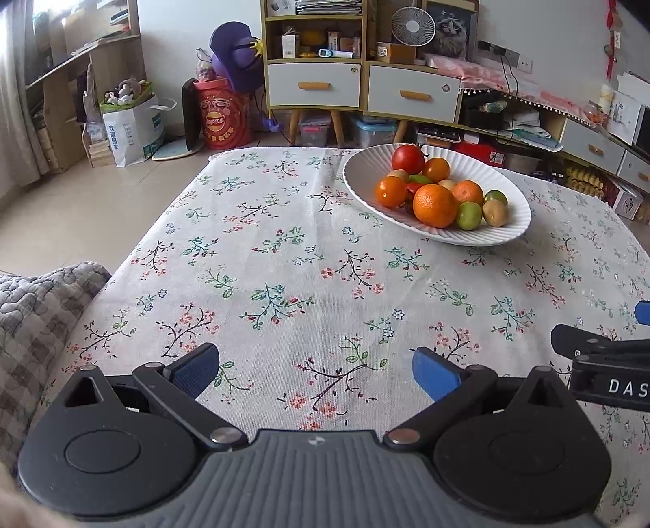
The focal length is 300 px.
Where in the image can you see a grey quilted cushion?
(36, 317)

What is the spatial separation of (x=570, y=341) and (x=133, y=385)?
0.716ft

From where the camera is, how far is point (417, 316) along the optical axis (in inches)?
8.91

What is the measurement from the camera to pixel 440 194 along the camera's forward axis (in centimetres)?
24.8

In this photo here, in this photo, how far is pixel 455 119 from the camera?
1014 mm

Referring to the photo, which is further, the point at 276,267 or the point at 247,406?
the point at 276,267

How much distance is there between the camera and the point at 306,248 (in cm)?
28.4

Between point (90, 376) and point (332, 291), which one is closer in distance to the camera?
point (90, 376)

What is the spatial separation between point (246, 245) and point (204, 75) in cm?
125.6

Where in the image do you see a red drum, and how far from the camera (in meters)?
[221,113], 1.155 meters

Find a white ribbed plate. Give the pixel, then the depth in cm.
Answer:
(365, 170), 32.7 cm

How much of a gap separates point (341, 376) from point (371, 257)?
122 mm

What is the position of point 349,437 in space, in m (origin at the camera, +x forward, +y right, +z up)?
(0.061, 0.008, -0.035)

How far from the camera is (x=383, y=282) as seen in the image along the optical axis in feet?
0.831

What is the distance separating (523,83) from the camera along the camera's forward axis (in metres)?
0.851

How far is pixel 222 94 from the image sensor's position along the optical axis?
1087 millimetres

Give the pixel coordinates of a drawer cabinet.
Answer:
(361, 85)

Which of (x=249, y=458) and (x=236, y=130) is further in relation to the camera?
(x=236, y=130)

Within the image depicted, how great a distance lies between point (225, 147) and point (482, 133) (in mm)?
1159

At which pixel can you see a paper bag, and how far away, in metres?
(132,128), 1.128 metres

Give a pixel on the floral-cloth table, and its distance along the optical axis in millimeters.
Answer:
[284,264], 270 millimeters

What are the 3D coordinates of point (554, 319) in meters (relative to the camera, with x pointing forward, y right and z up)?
(0.216, 0.222, -0.039)

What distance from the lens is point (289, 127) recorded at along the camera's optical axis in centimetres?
120.9
